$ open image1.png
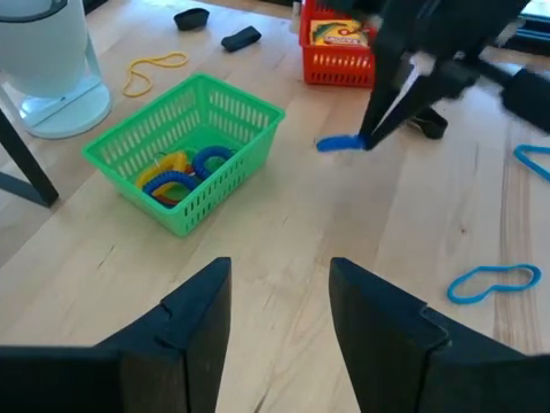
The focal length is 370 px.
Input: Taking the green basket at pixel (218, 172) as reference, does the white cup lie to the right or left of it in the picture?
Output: left
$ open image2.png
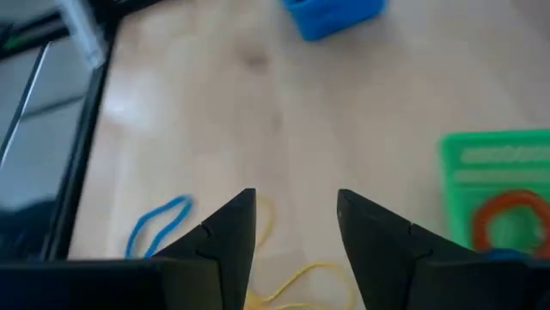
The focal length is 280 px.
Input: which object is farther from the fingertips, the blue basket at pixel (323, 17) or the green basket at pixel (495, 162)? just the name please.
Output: the blue basket
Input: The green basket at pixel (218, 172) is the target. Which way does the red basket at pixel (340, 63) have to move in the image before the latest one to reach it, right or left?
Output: left
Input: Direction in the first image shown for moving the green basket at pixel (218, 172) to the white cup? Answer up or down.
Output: up
